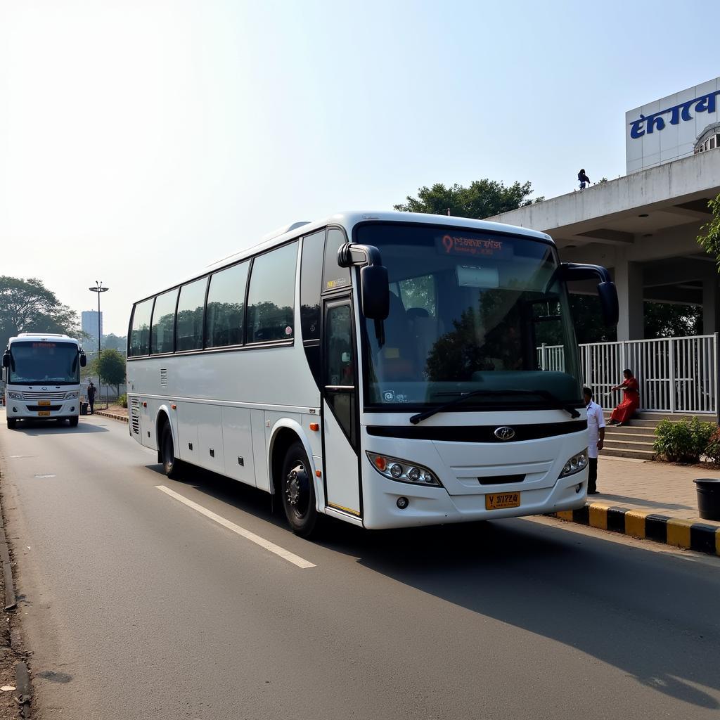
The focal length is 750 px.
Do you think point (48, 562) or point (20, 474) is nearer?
point (48, 562)

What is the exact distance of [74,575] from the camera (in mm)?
6328

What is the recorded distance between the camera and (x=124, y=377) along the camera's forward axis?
163ft

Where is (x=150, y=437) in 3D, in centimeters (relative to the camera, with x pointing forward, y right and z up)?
(1309, -364, -135)

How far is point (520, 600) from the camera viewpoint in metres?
5.46

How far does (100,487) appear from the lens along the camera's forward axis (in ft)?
37.3

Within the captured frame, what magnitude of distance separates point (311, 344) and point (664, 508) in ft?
14.6

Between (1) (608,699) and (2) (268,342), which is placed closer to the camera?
(1) (608,699)

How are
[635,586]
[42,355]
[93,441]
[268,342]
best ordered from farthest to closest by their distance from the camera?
[42,355] > [93,441] > [268,342] > [635,586]

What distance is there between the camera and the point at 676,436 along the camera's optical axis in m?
12.3

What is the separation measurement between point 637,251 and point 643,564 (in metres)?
12.6

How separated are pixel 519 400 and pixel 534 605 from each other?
66.5 inches

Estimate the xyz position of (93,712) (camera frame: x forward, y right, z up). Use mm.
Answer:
(3727, -1323, -1749)

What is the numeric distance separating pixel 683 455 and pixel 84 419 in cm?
2803

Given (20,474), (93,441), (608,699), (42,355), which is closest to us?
(608,699)

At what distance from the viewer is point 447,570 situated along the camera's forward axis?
20.8 feet

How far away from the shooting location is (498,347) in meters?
6.46

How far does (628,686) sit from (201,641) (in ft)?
8.21

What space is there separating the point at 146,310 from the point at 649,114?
15.5 metres

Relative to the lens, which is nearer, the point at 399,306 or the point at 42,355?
the point at 399,306

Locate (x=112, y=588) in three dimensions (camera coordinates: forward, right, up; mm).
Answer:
(5895, -1945, -1796)

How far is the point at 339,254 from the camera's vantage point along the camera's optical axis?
626cm

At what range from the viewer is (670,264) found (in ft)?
67.7
